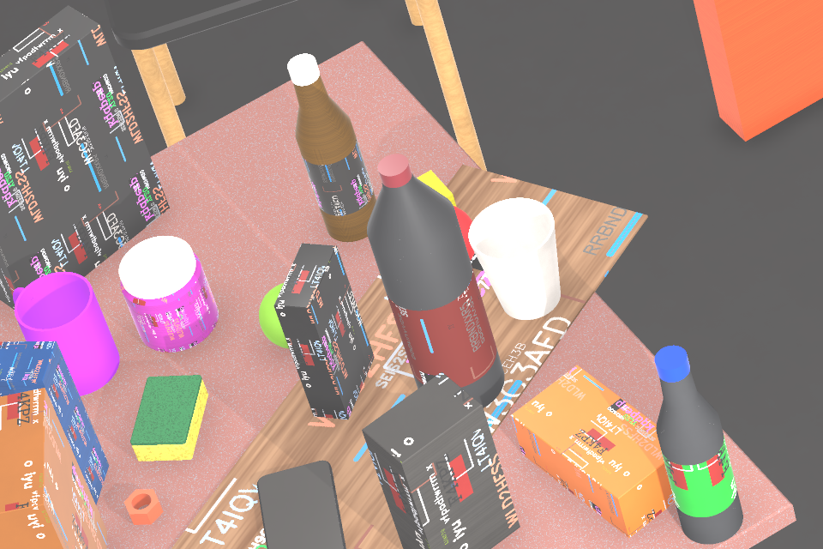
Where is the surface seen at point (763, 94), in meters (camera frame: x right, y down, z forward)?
(0.485, -0.248, 5.075)

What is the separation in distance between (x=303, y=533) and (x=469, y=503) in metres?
0.198

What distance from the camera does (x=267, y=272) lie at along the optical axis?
12.752 ft

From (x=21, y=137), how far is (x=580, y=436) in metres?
0.684

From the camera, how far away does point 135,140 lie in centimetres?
390.8

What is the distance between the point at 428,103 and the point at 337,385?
1.686 m

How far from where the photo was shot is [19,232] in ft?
12.627

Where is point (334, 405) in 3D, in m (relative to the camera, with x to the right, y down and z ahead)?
(-0.077, 0.131, 3.696)

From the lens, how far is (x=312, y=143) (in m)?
3.794

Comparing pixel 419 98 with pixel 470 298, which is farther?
pixel 419 98

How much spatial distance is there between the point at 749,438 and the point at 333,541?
49.47 inches

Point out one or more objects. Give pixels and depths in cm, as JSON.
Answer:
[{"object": "cup", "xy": [519, 256], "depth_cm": 377.0}, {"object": "mug", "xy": [69, 325], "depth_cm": 375.2}]

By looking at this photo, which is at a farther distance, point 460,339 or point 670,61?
point 670,61

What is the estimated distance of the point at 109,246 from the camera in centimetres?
395.0

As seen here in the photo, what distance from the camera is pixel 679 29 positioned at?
5.307m

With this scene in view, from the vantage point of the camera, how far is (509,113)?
5264 millimetres

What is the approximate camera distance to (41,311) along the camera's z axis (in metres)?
3.832
